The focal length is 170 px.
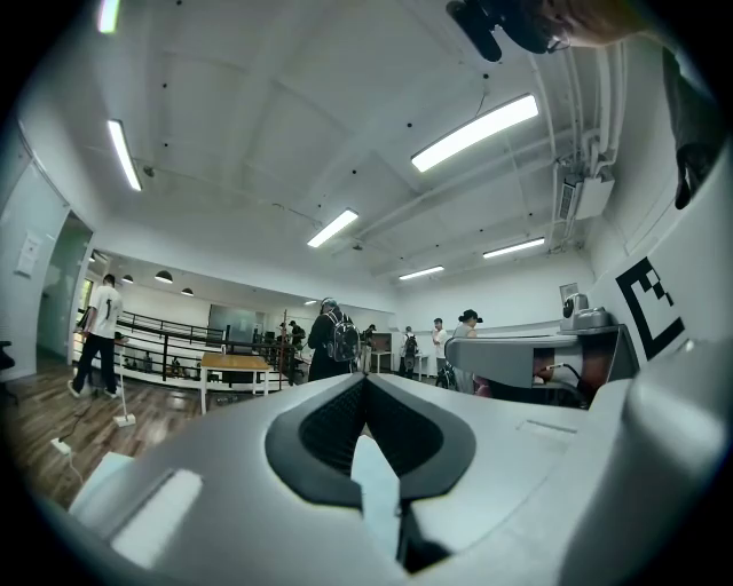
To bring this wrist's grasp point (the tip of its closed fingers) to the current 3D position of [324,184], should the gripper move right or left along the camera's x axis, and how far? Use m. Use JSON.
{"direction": "left", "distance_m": 0.692}

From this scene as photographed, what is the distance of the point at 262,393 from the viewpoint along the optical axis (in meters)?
2.722

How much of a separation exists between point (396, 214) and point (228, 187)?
310.4 cm

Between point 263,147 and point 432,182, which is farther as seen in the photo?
point 432,182

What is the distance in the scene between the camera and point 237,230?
301.4 centimetres

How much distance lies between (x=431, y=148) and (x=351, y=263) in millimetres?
3947

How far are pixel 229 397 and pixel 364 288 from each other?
13.756ft

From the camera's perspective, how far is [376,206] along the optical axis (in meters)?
3.015

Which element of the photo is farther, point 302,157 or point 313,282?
point 313,282

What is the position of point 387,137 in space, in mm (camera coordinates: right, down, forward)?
(275, -1928, 1767)

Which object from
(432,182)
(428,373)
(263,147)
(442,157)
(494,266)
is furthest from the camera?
(428,373)

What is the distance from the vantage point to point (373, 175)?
7.769 feet

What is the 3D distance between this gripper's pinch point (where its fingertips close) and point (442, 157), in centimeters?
178.1

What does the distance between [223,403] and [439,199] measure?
4.756 meters

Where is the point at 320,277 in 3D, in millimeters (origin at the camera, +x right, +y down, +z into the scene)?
(-1157, -289, 4243)

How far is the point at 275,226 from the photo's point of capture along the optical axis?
3530 millimetres

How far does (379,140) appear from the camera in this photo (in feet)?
5.937

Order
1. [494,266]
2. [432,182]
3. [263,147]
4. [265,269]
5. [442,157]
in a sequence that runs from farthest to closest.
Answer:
[494,266] > [265,269] > [432,182] > [263,147] > [442,157]

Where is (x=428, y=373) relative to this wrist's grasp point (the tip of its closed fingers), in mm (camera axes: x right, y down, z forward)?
(1869, 2487, 4568)

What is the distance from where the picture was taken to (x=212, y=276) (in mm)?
2633

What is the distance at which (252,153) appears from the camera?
1.857 metres

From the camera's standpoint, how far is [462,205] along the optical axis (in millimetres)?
2604

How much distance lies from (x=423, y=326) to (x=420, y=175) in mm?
4130

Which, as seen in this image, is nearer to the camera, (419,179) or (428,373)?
(419,179)

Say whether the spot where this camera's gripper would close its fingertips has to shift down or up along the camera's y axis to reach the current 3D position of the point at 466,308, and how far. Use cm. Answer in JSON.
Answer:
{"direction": "down", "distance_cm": 47.7}

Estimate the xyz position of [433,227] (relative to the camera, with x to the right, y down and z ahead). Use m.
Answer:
(1.366, -1.257, 3.252)

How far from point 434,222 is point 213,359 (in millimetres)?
4491
